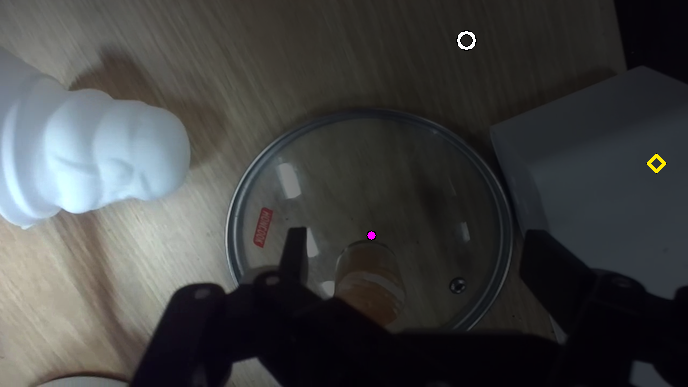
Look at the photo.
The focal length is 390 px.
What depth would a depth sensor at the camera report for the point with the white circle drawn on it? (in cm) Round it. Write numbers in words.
twenty-two centimetres
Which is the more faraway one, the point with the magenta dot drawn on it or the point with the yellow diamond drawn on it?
the point with the magenta dot drawn on it
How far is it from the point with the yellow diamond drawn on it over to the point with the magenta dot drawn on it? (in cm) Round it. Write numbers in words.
fifteen centimetres
